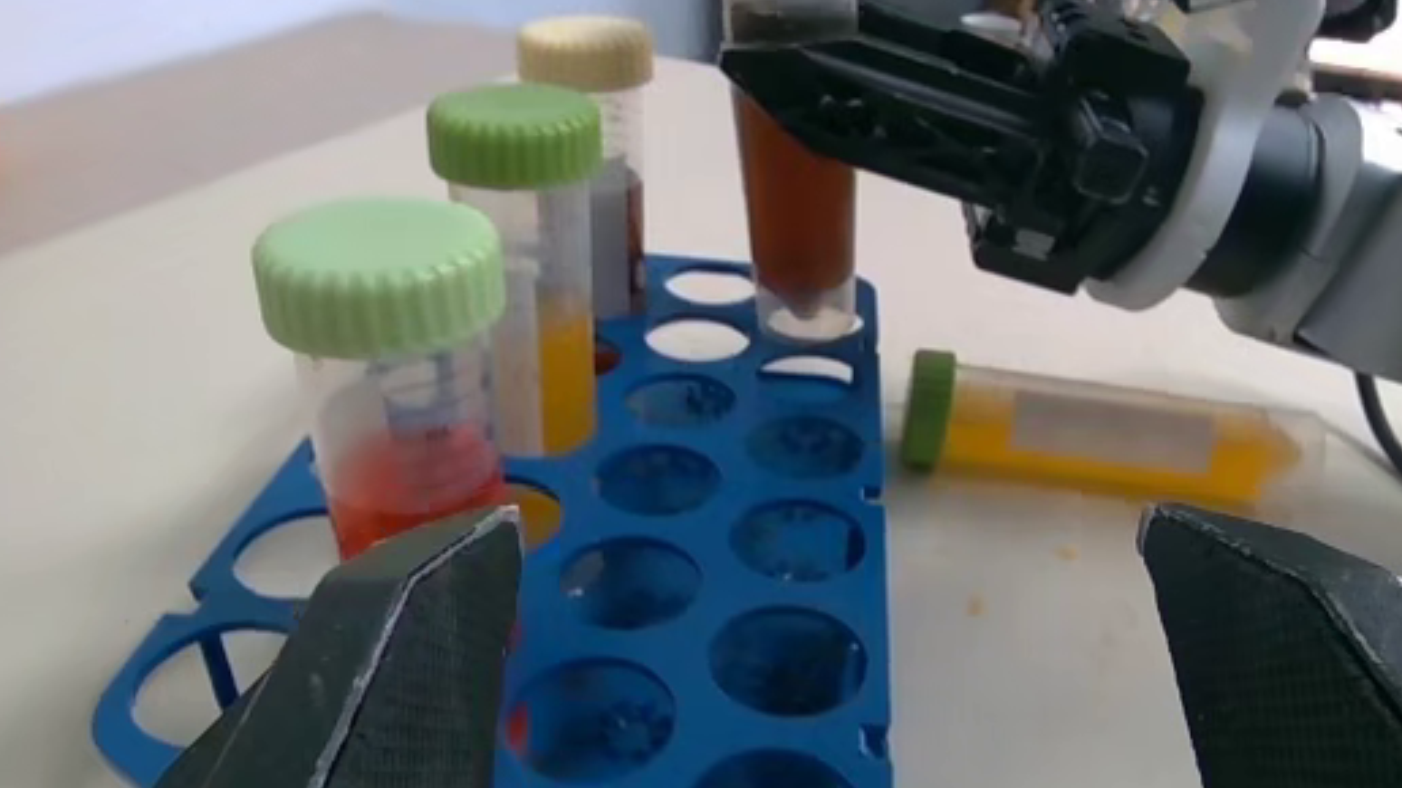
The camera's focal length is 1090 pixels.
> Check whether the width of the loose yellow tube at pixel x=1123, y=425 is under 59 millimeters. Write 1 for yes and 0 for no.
1
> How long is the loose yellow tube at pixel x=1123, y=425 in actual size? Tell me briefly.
Around 109 millimeters, longest side.
